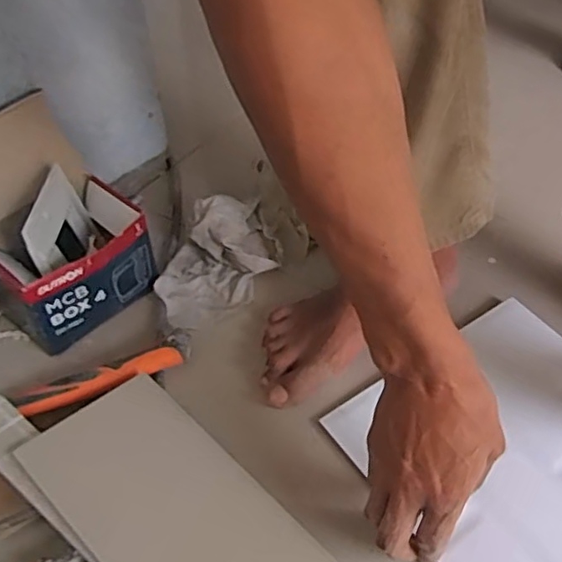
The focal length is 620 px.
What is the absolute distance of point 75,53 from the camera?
63.6cm

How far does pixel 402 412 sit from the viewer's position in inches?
15.61

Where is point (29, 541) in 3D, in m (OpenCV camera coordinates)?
(-0.192, 0.204, 0.495)

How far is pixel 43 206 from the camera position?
1.912ft

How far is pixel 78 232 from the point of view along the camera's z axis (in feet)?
2.094

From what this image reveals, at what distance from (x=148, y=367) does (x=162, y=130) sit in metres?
0.335

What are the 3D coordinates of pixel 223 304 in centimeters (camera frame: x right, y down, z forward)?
(-5.6, 2.7, 65.8)

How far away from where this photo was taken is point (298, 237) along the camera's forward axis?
702mm

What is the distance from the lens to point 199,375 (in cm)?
58.8

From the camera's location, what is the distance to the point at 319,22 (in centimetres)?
28.5

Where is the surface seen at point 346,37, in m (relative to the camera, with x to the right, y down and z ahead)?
(0.032, -0.111, 0.295)

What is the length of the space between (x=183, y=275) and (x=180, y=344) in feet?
0.366

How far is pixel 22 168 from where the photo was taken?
609 millimetres

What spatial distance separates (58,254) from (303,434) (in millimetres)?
277

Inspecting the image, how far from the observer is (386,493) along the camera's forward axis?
1.378 ft
